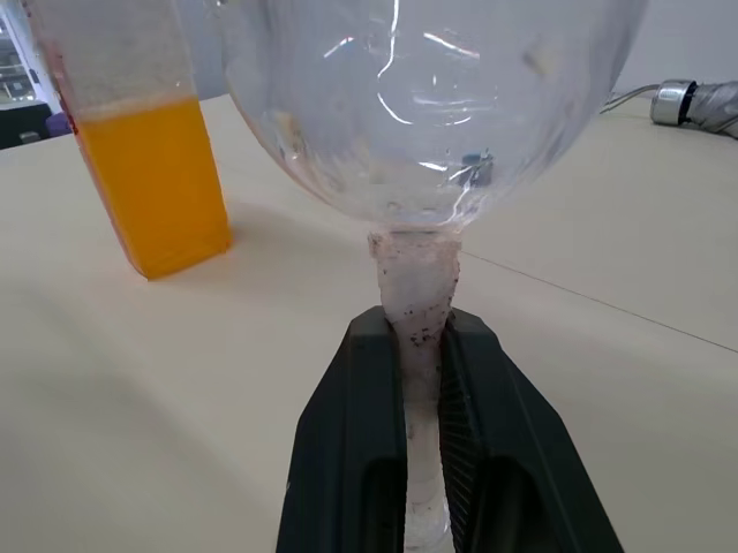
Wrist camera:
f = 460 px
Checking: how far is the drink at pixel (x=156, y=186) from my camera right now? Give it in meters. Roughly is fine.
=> 0.24 m
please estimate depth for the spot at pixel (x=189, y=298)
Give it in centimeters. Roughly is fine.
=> 25 cm
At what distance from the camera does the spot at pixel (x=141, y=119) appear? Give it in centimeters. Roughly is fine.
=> 22 cm
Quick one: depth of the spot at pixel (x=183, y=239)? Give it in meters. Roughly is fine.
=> 0.26 m
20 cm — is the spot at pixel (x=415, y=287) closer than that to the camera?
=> yes
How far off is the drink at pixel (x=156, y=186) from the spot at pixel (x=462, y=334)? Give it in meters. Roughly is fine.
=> 0.22 m
